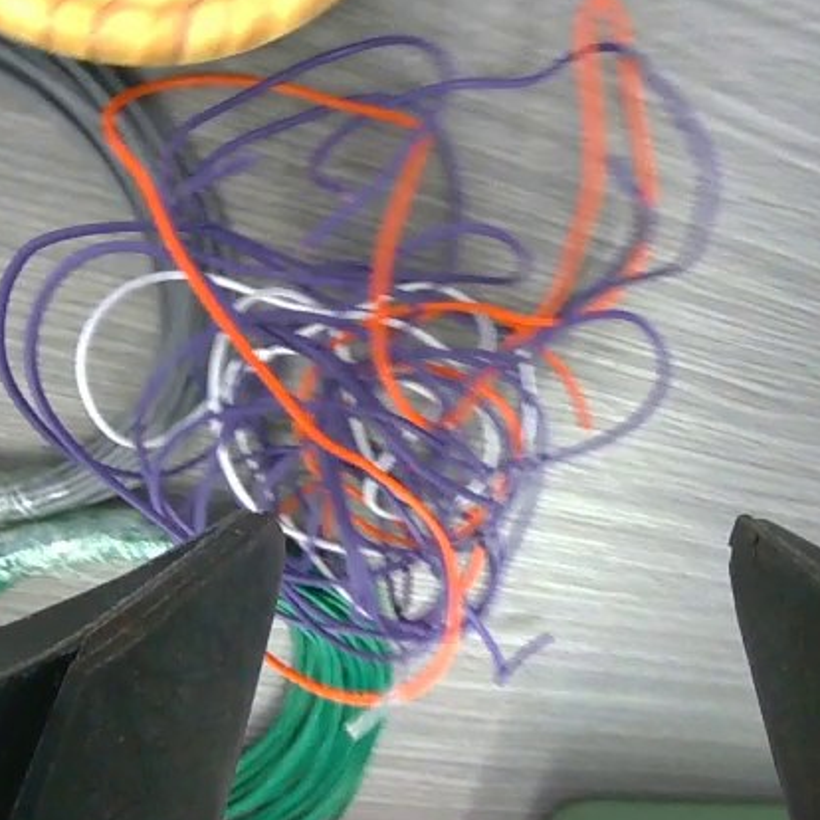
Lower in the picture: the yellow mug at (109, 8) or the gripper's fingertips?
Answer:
The gripper's fingertips.
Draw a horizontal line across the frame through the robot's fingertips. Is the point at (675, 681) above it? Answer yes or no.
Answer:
No.
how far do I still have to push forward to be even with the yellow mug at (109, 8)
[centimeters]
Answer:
Approx. 7.0 cm.
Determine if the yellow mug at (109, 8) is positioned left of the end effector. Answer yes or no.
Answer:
Yes.
